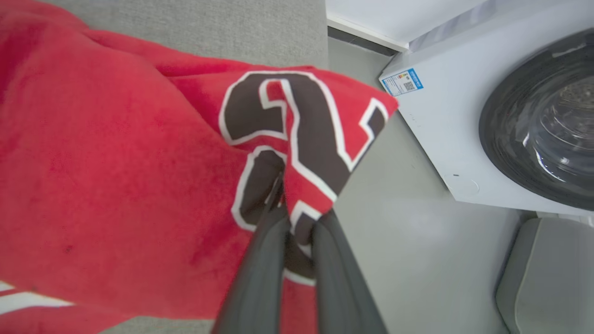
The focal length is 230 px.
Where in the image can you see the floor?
[408, 222]

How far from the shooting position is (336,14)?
2.009ft

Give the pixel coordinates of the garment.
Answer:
(116, 185)

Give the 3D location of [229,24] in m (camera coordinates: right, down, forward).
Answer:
(-0.051, -0.106, 0.172)

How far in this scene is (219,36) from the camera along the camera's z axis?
0.168 m

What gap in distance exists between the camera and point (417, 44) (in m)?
0.636

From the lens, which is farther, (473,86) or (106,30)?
(473,86)

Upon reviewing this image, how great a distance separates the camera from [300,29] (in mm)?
210

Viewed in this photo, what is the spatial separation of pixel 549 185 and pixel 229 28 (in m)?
0.747

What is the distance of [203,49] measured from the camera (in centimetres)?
16.1

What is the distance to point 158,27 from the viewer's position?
14.7 centimetres

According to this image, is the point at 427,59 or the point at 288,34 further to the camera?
the point at 427,59

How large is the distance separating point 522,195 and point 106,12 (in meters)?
0.942

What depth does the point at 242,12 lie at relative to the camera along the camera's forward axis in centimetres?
17.9

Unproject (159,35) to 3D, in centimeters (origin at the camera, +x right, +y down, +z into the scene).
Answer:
(-8.9, -8.5, 14.7)

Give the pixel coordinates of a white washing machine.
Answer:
(464, 139)

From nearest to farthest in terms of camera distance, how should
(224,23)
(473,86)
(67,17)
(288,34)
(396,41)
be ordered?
(67,17) < (224,23) < (288,34) < (473,86) < (396,41)

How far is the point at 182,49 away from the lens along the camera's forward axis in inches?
6.05

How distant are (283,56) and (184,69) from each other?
90 millimetres
